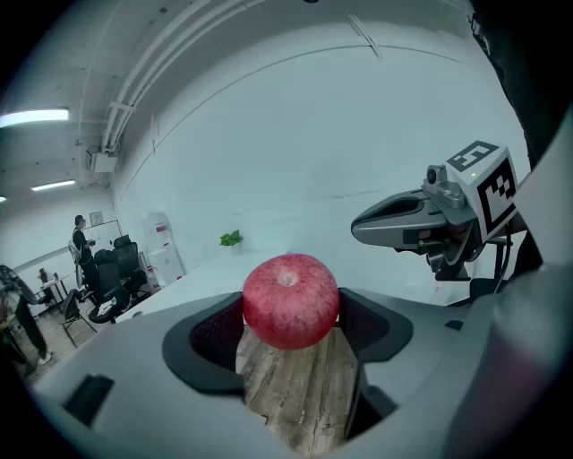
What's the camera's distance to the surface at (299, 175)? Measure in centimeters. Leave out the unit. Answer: 80.0
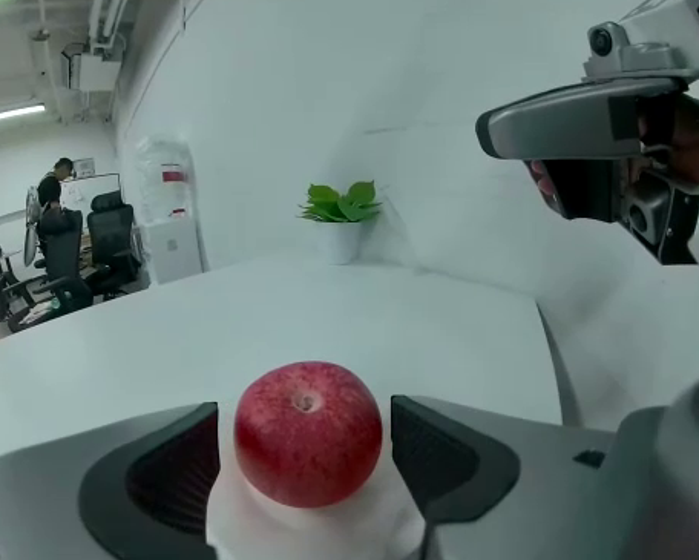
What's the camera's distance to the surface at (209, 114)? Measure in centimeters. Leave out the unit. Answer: 84.1
